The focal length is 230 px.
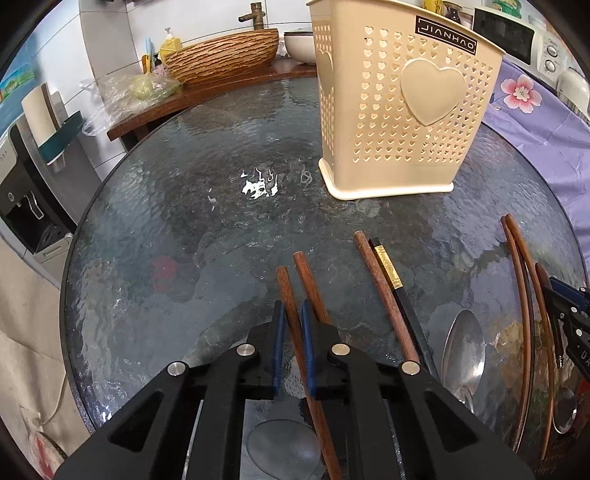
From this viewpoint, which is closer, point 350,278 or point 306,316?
point 306,316

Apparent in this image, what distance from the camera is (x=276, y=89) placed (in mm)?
392

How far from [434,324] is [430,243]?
6.5cm

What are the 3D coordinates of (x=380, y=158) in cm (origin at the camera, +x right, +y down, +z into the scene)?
(6.4, -6.7, 15.1)

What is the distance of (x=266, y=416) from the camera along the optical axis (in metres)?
0.10

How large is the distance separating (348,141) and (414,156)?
0.06 meters

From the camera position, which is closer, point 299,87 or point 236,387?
point 236,387

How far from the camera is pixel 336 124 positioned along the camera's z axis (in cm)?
13.2

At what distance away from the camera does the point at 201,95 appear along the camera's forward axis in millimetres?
474

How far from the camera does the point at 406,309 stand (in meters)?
0.12

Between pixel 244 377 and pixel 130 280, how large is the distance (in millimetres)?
148

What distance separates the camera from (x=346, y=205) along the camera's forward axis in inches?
7.04

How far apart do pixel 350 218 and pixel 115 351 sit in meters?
0.21

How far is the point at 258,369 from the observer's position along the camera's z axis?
0.226 feet

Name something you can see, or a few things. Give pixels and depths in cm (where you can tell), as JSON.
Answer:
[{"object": "cream perforated utensil holder", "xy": [405, 110], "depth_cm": 11.4}, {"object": "black chopstick", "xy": [383, 262], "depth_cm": 13.8}, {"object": "water dispenser", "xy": [26, 192]}, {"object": "grey spoon bowl", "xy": [280, 446]}, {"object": "round glass table", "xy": [184, 240]}, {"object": "wooden basin", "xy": [221, 51]}]

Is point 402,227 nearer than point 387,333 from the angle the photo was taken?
No

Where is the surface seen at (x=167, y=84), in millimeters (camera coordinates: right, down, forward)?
(-388, -500, 472)

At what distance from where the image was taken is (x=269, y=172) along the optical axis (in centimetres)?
21.1
